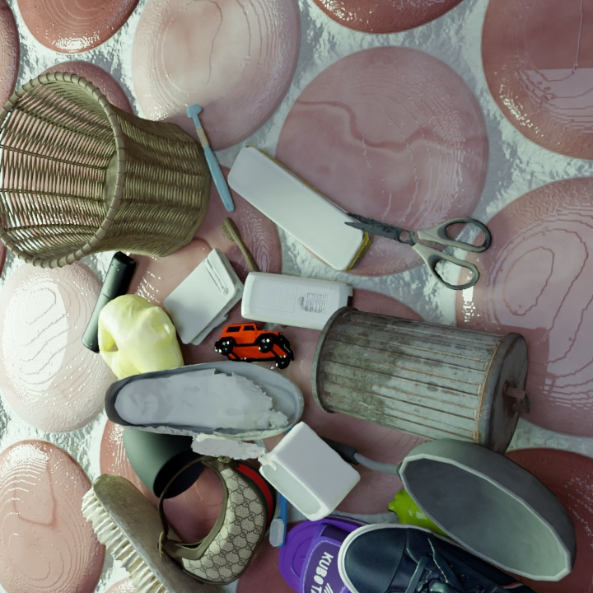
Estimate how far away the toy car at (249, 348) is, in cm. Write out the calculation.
Edges: (215, 342), (294, 357)
Physical size ≈ 10.0 cm
Size in pixels = √((294 - 215)² + (357 - 342)²) = 80 px
Focal length ≈ 760 px
Depth = focal length · physical size / size in pixels = 760 · 10.0 / 80 = 95.0 cm
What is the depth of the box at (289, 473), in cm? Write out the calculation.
Edges: (201, 435), (331, 513)
Physical size ≈ 17.3 cm
Size in pixels = √((331 - 201)² + (513 - 435)²) = 152 px
Depth = focal length · physical size / size in pixels = 760 · 17.3 / 152 = 86.5 cm
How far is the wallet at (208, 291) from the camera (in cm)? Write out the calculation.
Edges: (234, 270), (176, 330)
Physical size ≈ 11.0 cm
Size in pixels = √((234 - 176)² + (330 - 270)²) = 83 px
Depth = focal length · physical size / size in pixels = 760 · 11.0 / 83 = 100.7 cm
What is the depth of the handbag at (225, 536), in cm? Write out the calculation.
Edges: (216, 457), (216, 584)
Physical size ≈ 16.0 cm
Size in pixels = 584 - 457 = 127 px
Depth = focal length · physical size / size in pixels = 760 · 16.0 / 127 = 95.7 cm
